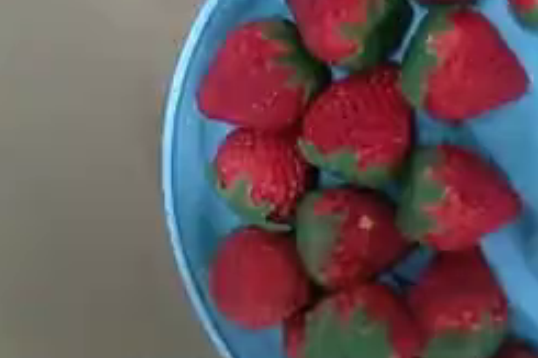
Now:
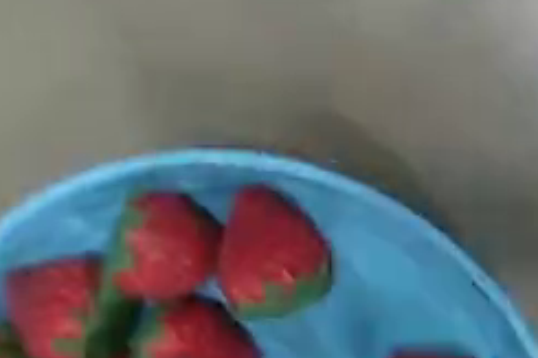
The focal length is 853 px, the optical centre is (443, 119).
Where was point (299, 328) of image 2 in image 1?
out of view
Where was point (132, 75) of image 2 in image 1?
out of view
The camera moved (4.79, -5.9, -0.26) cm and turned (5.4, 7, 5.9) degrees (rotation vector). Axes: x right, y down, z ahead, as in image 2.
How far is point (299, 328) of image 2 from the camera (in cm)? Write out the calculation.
In image 1: out of view, so can't triangulate
Depth ≈ 25.2 cm
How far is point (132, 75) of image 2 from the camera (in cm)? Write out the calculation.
In image 1: out of view, so can't triangulate
Depth ≈ 25.1 cm
